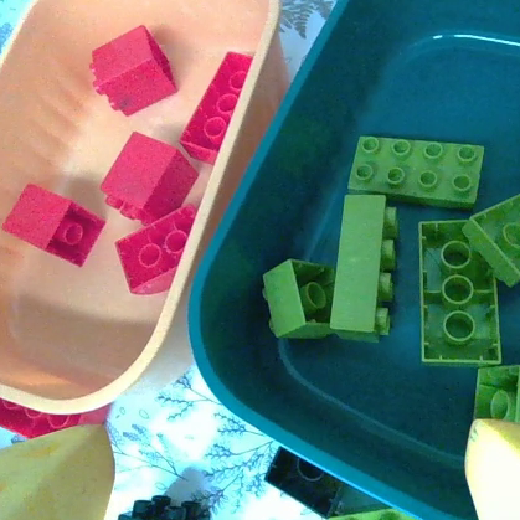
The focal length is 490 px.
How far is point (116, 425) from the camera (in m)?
0.26
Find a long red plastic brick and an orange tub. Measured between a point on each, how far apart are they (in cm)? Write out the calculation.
Long red plastic brick: at (201, 138), depth ≈ 27.7 cm
Orange tub: at (41, 331), depth ≈ 28.4 cm
Difference in the image plane ≈ 14.7 cm
Depth difference = 28.4 − 27.7 = 0.7 cm
Total distance = √(difference in the image plane² + depth difference²) = √(14.7² + 0.7²) = 14.7 cm
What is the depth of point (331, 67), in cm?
22.8
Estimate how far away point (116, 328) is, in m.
0.27
